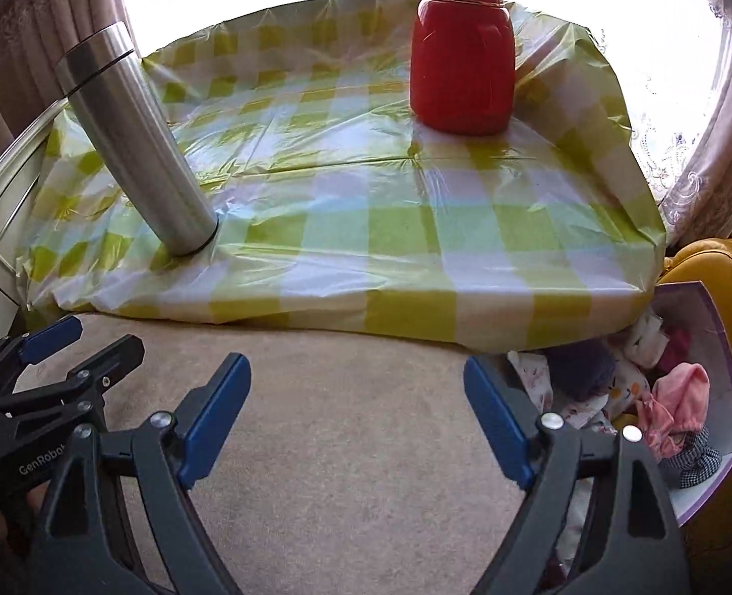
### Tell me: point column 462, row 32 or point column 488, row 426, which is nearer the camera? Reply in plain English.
The nearer to the camera, of point column 462, row 32 and point column 488, row 426, is point column 488, row 426.

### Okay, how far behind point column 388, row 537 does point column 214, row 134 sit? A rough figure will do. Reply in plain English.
How much farther point column 214, row 134 is than point column 388, row 537 from the camera: 296 mm.

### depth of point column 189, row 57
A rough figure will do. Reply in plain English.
Point column 189, row 57 lies at roughly 446 mm from the camera.

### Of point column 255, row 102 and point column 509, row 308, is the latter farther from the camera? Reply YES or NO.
NO.

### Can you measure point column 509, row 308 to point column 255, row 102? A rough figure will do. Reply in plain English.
Straight-line distance, point column 509, row 308 to point column 255, row 102: 531 mm.

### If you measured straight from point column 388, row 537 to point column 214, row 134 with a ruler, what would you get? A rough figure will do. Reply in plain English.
Point column 388, row 537 and point column 214, row 134 are 529 mm apart.

